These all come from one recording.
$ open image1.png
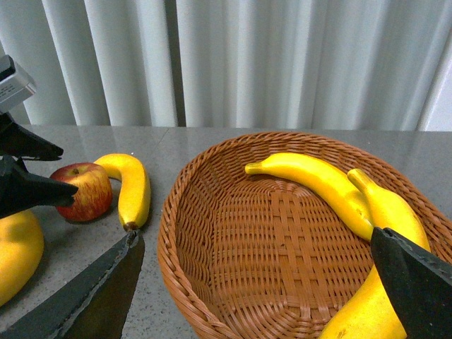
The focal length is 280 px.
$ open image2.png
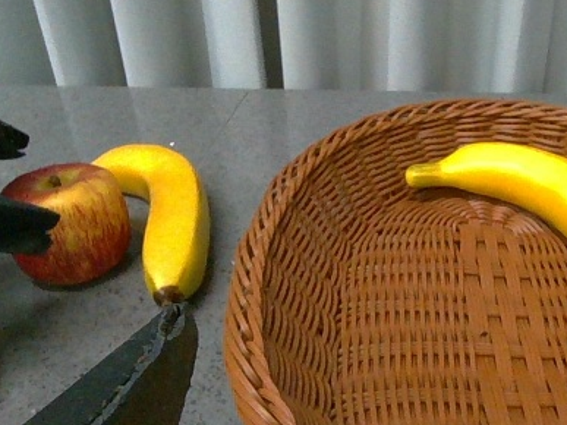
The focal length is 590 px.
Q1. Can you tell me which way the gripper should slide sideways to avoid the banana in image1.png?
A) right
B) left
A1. A

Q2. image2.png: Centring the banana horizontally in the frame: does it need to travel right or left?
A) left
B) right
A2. B

